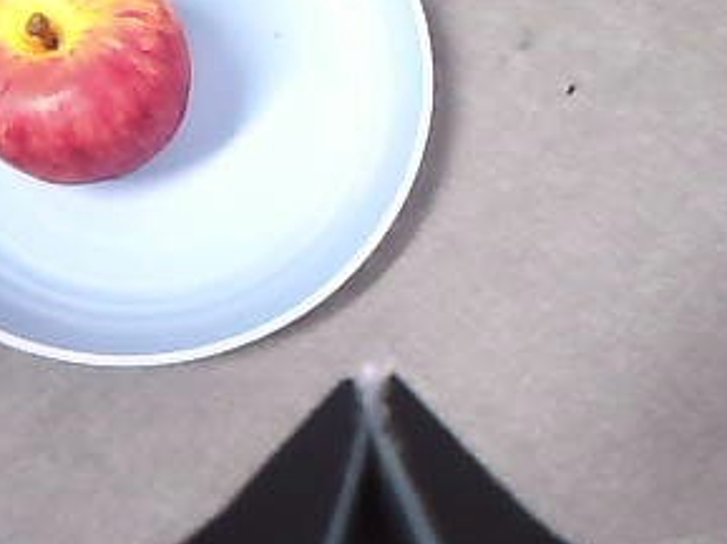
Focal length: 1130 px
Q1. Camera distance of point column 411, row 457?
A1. 108 millimeters

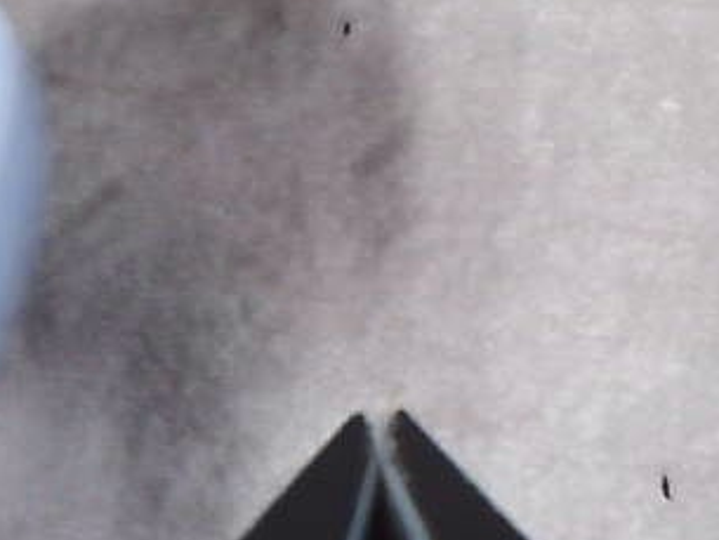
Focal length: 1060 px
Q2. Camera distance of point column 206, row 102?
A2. 353 millimeters

